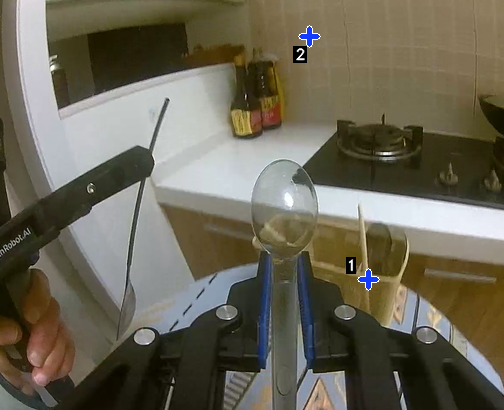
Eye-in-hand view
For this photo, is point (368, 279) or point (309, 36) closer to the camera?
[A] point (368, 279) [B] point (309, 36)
A
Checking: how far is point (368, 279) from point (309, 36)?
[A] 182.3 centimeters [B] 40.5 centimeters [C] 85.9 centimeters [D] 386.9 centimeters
C
